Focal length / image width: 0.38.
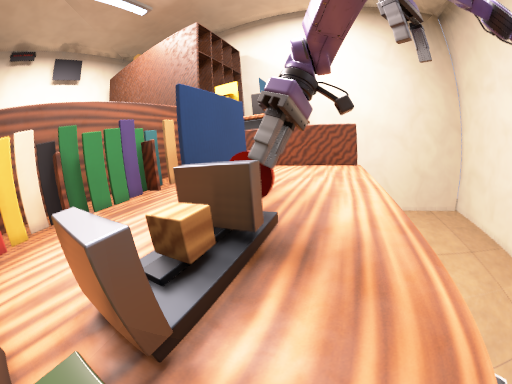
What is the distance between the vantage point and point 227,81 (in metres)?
2.366

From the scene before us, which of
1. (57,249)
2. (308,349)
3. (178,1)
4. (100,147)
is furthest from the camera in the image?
(178,1)

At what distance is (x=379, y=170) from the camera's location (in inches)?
88.93

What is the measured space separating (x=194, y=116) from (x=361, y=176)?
0.669 m

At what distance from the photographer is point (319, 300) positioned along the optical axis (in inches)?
6.42

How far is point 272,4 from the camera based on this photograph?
1.868 meters

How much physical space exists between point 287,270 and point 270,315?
73 mm

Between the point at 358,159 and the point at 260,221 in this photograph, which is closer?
the point at 260,221

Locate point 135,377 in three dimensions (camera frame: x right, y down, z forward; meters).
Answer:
(-0.090, 0.138, 0.078)

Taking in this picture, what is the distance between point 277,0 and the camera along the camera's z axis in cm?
177.0

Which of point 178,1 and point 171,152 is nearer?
point 171,152

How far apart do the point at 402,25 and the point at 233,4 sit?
9.577 feet

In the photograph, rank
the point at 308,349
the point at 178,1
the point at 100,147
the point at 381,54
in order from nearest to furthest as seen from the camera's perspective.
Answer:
the point at 308,349 → the point at 100,147 → the point at 178,1 → the point at 381,54

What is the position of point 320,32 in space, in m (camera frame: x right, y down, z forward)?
(0.093, -0.230, 0.206)

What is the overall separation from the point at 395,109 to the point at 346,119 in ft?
2.372

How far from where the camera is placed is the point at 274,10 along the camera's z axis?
202.0cm

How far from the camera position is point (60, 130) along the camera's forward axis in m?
0.383

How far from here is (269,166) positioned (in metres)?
0.322

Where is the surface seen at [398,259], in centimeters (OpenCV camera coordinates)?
(18.3, 8.7, 19.6)

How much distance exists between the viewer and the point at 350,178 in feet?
2.311

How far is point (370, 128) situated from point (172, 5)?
3.134 meters

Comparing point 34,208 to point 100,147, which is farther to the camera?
point 100,147

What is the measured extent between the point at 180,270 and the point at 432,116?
122.37 inches
